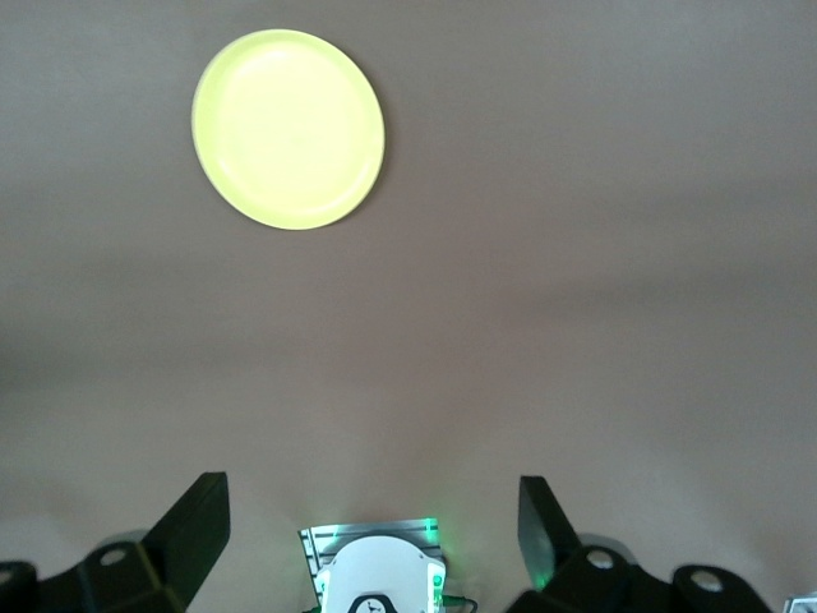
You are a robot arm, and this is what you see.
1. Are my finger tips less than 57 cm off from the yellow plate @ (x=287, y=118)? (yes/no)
yes
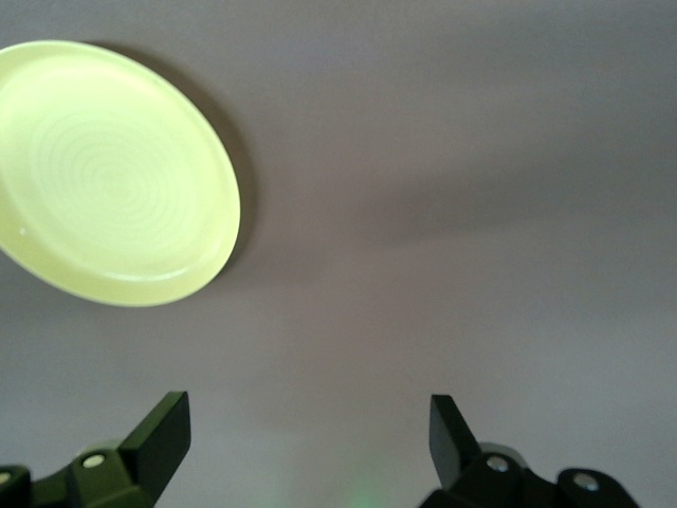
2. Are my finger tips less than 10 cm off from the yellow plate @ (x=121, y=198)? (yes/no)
no
